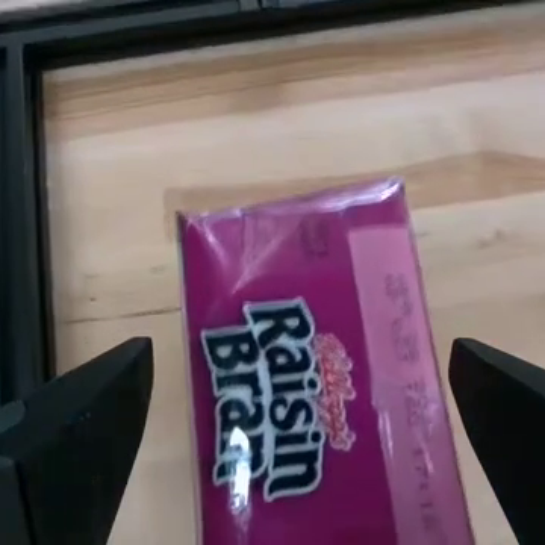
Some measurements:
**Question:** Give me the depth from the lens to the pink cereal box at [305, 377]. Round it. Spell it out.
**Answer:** Eight centimetres.

